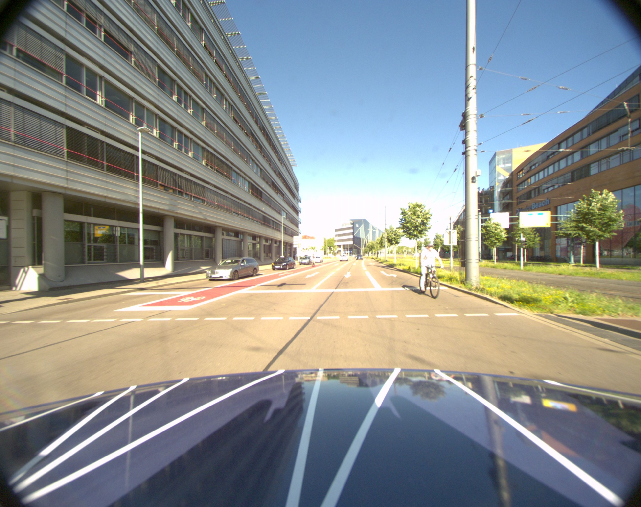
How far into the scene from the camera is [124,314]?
6.84 m

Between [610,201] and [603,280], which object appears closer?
[603,280]

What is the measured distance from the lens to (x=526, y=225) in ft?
105

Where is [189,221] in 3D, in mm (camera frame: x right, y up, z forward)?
(-10293, 2707, 17509)

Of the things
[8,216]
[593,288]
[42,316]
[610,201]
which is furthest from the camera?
[610,201]

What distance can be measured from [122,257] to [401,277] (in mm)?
17437

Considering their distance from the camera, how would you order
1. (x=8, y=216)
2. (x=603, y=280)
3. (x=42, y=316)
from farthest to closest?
1. (x=603, y=280)
2. (x=8, y=216)
3. (x=42, y=316)

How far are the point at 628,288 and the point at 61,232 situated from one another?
88.3 ft

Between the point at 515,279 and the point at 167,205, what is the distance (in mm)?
23403

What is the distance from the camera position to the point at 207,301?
330 inches

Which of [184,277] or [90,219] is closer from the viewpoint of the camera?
[90,219]

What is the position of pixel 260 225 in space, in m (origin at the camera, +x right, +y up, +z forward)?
(-8.41, 4.22, 30.92)

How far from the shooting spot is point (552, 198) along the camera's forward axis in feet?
141

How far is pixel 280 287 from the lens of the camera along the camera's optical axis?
11646mm

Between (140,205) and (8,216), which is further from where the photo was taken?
(140,205)

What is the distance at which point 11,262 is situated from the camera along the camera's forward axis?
9669mm

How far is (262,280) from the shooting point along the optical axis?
49.0 feet

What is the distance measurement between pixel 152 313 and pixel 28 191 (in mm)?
8677

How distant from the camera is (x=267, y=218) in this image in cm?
3429

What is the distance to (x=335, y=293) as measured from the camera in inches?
385

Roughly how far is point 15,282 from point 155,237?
22.4 feet

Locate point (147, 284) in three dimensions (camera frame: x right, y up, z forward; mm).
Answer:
(-9854, -1620, 12700)

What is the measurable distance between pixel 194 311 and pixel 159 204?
10.8 metres
